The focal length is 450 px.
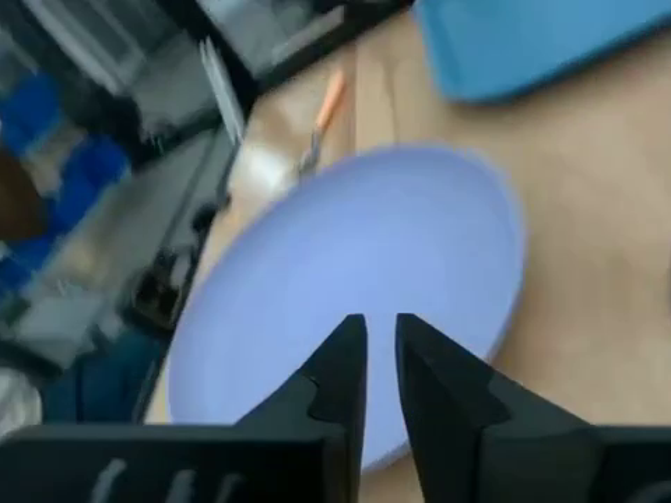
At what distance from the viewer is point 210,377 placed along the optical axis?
310 mm

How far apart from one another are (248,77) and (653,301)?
0.622 meters

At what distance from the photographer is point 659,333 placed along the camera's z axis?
18.5 cm

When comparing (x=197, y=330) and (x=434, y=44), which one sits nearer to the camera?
(x=197, y=330)

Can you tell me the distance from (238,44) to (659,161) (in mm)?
595

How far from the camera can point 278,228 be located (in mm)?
363

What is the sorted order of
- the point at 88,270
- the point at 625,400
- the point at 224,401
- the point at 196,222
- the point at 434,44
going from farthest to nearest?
the point at 88,270 > the point at 196,222 > the point at 434,44 > the point at 224,401 > the point at 625,400

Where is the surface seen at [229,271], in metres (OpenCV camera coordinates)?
(-0.083, 0.016, 0.354)

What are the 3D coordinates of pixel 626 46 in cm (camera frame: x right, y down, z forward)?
(20.1, -14.2, 30.7)

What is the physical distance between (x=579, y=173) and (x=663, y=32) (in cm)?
13.2

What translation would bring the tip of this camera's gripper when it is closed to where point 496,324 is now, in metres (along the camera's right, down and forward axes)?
(0.064, 0.015, 0.096)

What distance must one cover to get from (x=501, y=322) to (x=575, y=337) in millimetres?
35

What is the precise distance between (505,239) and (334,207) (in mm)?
154

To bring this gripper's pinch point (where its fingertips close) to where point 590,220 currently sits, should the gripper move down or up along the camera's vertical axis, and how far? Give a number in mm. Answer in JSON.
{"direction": "up", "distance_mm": 36}

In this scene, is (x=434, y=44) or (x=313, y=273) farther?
(x=434, y=44)

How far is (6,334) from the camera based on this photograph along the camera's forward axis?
2.546 feet

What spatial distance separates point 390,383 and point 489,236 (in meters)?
0.097

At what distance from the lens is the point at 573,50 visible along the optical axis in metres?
0.306

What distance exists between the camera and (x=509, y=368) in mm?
210

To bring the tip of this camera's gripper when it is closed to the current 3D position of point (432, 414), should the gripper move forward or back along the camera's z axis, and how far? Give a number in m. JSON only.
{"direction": "back", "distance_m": 0.033}

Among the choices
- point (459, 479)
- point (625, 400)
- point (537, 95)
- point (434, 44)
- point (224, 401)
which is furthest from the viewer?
point (434, 44)

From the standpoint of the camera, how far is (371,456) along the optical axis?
202 millimetres

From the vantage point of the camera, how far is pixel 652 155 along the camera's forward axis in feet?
0.793

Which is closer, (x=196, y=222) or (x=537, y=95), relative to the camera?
(x=537, y=95)

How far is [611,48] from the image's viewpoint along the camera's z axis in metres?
0.304

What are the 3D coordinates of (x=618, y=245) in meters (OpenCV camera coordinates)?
(0.139, -0.003, 0.220)

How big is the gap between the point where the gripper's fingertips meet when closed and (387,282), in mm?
180
